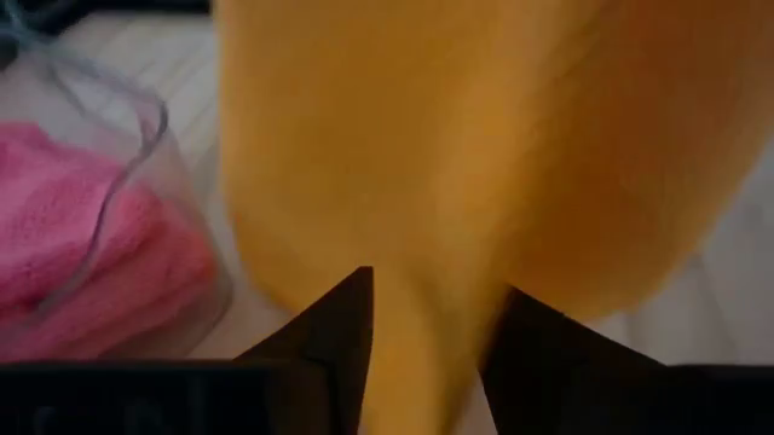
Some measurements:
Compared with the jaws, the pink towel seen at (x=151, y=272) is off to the left.
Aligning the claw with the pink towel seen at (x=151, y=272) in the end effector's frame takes 10.9 centimetres to the left and 2.0 centimetres down.
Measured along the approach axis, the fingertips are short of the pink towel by 4.8 centimetres.
